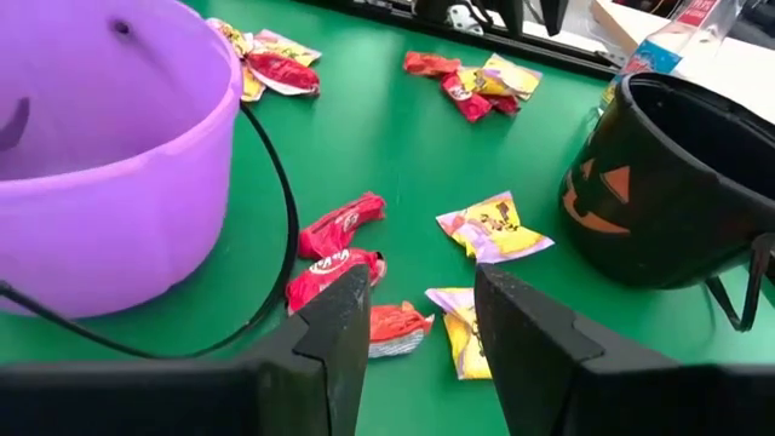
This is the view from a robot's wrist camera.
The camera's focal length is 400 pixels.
**Question:** In image space from the wrist cam, does the gripper go up or down toward the red packet at [472, 103]?
**Answer:** up

**Question:** Quick one: depth of the yellow candy packet at [453, 298], in cm?
**Answer:** 28.3 cm

**Question:** How far the fingers are from the red candy at [327, 236], in cm?
**Answer:** 19.4 cm

**Question:** L/R offset to the yellow candy packet at [453, 298] from the tips, in cm?
**Answer:** 3.7 cm right

**Question:** How far must you still advance to be level with the red packet at [472, 103], in cm?
**Answer:** 39.9 cm

**Question:** Which way is the red packet at [472, 103] from the fingertips, left or right, and how far, in cm?
**Answer:** 9.2 cm right

**Question:** In the picture from the camera on the wrist, what's the up/down difference between the yellow candy packet at [453, 298] and the gripper's direction line, in cm?
**Answer:** 9.9 cm down

